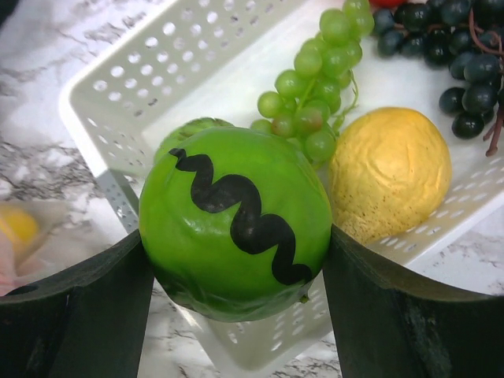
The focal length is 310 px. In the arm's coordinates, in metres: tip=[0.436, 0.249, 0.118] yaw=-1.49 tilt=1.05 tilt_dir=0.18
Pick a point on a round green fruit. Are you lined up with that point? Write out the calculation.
Round green fruit: at (235, 218)
Going straight down, the gripper lands at: (241, 231)
Offset right in the image ≈ 0.010 m
Offset up in the image ≈ 0.002 m
Image right, in the arm's axes = (cos(yaw), sin(yaw)) = (cos(-1.49), sin(-1.49)) = (0.081, -0.997)
Image up, in the arm's axes = (-sin(yaw), cos(yaw)) = (0.997, 0.081)
Move = offset right · image right + offset up · image up = 0.010 · (0.081, -0.997) + 0.002 · (0.997, 0.081) = (0.003, -0.010) m
Goal = tip + move = (0.436, 0.249) + (0.003, -0.010) = (0.439, 0.239) m
Distance to move = √(0.003² + (-0.010)²) = 0.010 m
Lined up (within 0.02 m)? 0.010 < 0.02, so yes
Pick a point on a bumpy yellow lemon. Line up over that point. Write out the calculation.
Bumpy yellow lemon: at (390, 163)
Going straight down, the gripper lands at: (241, 231)
Offset right in the image ≈ 0.078 m
Offset up in the image ≈ 0.037 m
Image right, in the arm's axes = (cos(yaw), sin(yaw)) = (cos(-1.49), sin(-1.49)) = (0.081, -0.997)
Image up, in the arm's axes = (-sin(yaw), cos(yaw)) = (0.997, 0.081)
Move = offset right · image right + offset up · image up = 0.078 · (0.081, -0.997) + 0.037 · (0.997, 0.081) = (0.043, -0.075) m
Goal = tip + move = (0.436, 0.249) + (0.043, -0.075) = (0.479, 0.174) m
Distance to move = √(0.043² + (-0.075)²) = 0.086 m
Lined up before the move (within 0.02 m)? 0.086 ≥ 0.02, so no
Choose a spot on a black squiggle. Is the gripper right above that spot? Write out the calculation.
Black squiggle: at (256, 232)
Going straight down, the gripper lands at: (241, 231)
Offset right in the image ≈ 0.016 m
Offset up in the image ≈ -0.002 m
Image right, in the arm's axes = (cos(yaw), sin(yaw)) = (cos(-1.49), sin(-1.49)) = (0.081, -0.997)
Image up, in the arm's axes = (-sin(yaw), cos(yaw)) = (0.997, 0.081)
Move = offset right · image right + offset up · image up = 0.016 · (0.081, -0.997) + (-0.002) · (0.997, 0.081) = (-0.001, -0.016) m
Goal = tip + move = (0.436, 0.249) + (-0.001, -0.016) = (0.435, 0.233) m
Distance to move = √((-0.001)² + (-0.016)²) = 0.016 m
Lined up (within 0.02 m)? 0.016 < 0.02, so yes
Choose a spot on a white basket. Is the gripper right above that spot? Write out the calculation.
White basket: at (201, 58)
Going straight down, the gripper lands at: (241, 231)
Offset right in the image ≈ -0.045 m
Offset up in the image ≈ 0.138 m
Image right, in the arm's axes = (cos(yaw), sin(yaw)) = (cos(-1.49), sin(-1.49)) = (0.081, -0.997)
Image up, in the arm's axes = (-sin(yaw), cos(yaw)) = (0.997, 0.081)
Move = offset right · image right + offset up · image up = -0.045 · (0.081, -0.997) + 0.138 · (0.997, 0.081) = (0.134, 0.056) m
Goal = tip + move = (0.436, 0.249) + (0.134, 0.056) = (0.570, 0.305) m
Distance to move = √(0.134² + 0.056²) = 0.145 m
Lined up (within 0.02 m)? 0.145 ≥ 0.02, so no
